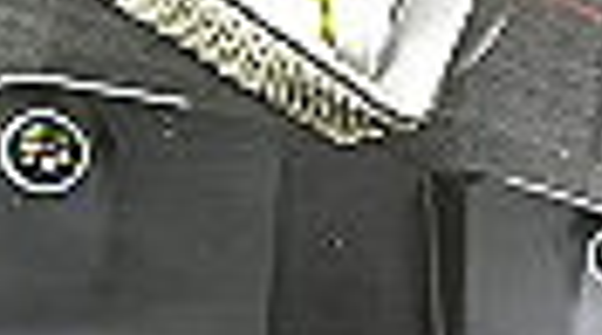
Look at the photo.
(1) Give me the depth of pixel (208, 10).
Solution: The camera is 0.629 meters from pixel (208, 10).
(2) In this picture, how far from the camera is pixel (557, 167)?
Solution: It's roughly 1.007 meters from the lens.
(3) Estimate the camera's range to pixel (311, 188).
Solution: Depth: 0.539 meters.
